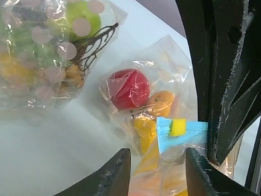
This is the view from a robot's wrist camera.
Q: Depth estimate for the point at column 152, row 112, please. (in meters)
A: 0.475m, roughly.
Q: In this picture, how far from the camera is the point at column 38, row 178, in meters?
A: The point at column 38, row 178 sits about 0.384m away.
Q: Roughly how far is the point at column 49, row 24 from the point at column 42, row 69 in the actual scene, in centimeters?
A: The distance is about 6.4cm.
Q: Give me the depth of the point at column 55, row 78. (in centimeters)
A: Close to 40.7cm.
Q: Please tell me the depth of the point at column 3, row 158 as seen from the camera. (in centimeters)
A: Roughly 38.4cm from the viewpoint.
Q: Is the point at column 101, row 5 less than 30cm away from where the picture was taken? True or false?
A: False.
